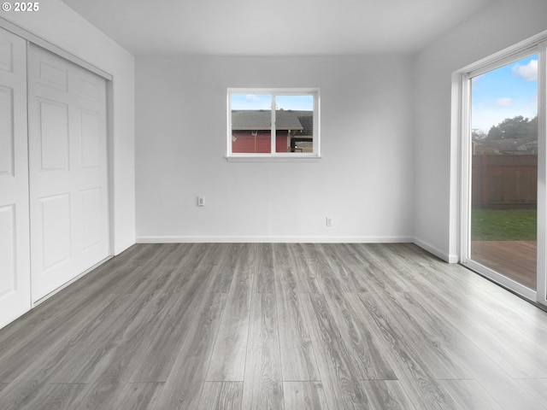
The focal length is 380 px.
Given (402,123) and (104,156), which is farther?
(402,123)

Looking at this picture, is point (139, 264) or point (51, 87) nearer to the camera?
point (51, 87)

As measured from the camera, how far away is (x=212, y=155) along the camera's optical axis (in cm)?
516

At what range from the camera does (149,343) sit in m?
2.25

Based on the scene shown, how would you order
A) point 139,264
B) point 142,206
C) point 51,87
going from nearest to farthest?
point 51,87, point 139,264, point 142,206

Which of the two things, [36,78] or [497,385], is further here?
[36,78]

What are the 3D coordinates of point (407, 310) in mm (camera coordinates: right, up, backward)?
(986, -778, -2795)

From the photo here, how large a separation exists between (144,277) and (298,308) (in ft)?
5.39

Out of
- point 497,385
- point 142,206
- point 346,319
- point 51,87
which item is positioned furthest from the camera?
point 142,206

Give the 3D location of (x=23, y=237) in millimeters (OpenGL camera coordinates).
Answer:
(-1813, -239, -2750)

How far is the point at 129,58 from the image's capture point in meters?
4.89

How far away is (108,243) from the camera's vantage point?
4.39m

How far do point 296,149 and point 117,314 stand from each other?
132 inches

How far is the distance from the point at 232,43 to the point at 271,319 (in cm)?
340

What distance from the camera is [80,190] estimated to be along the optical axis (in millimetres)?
3693

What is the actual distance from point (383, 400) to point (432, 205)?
3.39 metres

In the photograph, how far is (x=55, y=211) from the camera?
3254 millimetres

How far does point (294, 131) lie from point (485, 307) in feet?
10.9

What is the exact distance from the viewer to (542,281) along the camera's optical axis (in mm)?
2896

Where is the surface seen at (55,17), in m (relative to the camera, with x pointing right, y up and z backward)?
(-1.81, 1.56, -3.16)

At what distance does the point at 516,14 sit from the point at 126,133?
4249mm

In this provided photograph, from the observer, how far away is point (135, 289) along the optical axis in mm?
3256

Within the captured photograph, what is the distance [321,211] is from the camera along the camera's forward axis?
5.24 m
